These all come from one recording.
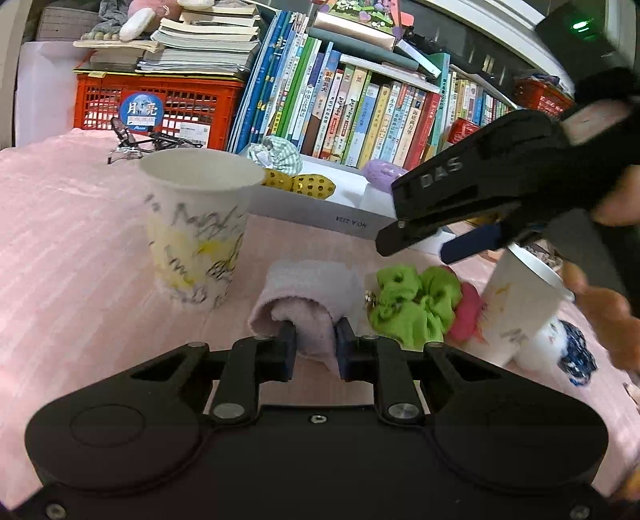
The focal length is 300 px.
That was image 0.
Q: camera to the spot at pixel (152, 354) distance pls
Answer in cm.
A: roughly 14.3 centimeters
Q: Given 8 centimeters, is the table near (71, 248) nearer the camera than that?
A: no
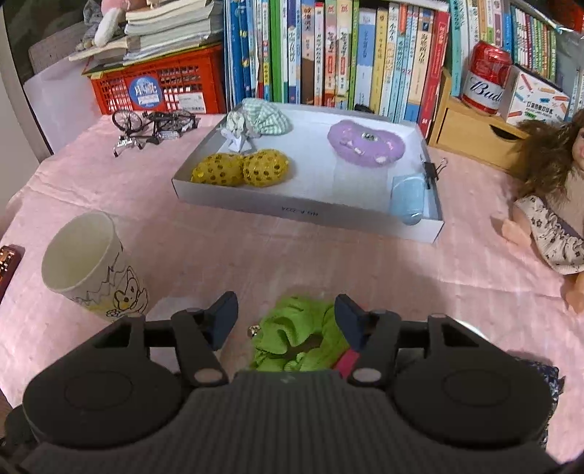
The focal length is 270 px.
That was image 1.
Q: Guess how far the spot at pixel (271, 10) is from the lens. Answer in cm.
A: roughly 32.6 centimeters
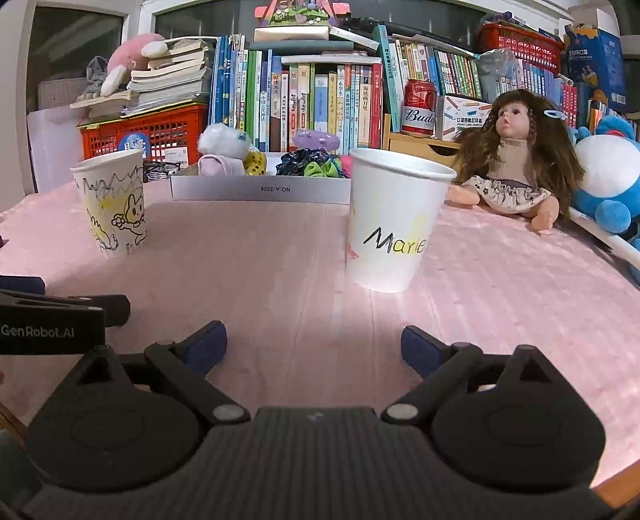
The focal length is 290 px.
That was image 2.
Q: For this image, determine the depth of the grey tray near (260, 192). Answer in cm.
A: roughly 37.2 centimeters
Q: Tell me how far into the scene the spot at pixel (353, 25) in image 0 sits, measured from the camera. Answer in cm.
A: roughly 44.8 centimeters
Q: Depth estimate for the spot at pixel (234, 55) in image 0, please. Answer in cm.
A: roughly 41.2 centimeters
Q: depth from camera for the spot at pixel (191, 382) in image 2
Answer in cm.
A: roughly 6.6 centimeters
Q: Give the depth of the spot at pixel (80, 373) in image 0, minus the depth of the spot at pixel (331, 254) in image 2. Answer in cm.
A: -14.2 centimeters
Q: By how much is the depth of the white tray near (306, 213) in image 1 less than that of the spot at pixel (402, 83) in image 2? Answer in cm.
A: 26.5 centimeters
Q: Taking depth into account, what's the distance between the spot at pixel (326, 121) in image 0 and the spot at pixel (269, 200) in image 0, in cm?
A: roughly 29.2 centimeters
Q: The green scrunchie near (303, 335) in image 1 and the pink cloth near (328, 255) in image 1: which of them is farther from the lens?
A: the pink cloth
